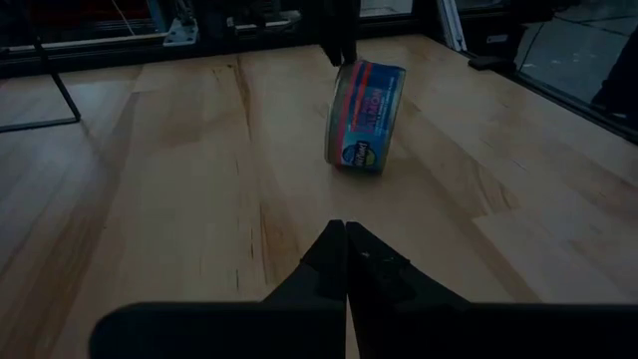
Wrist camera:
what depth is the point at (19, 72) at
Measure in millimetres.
I'd say 451 mm.

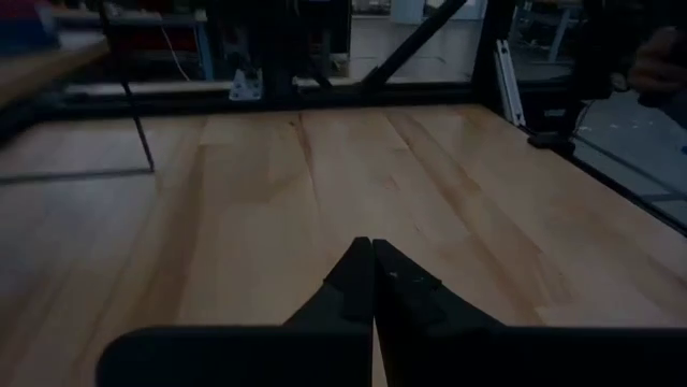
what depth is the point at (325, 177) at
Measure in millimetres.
I'd say 390 mm.

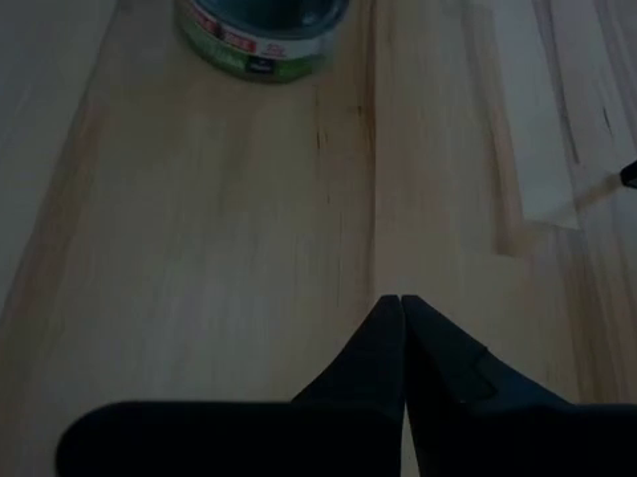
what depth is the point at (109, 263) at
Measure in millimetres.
I'd say 178 mm.

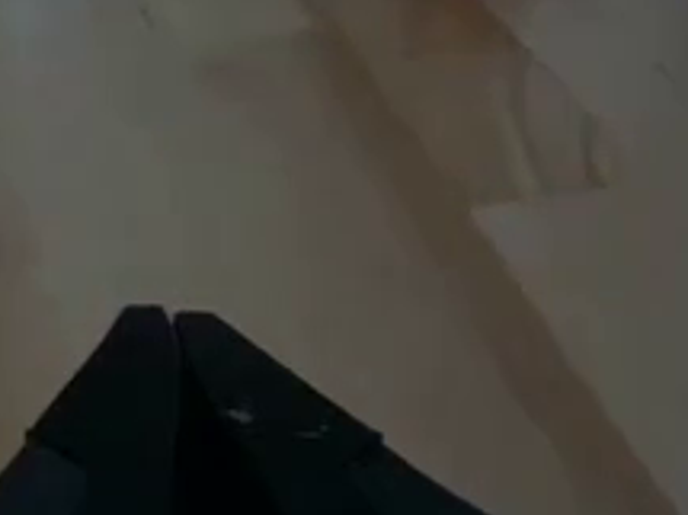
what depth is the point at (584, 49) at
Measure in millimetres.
I'd say 293 mm.

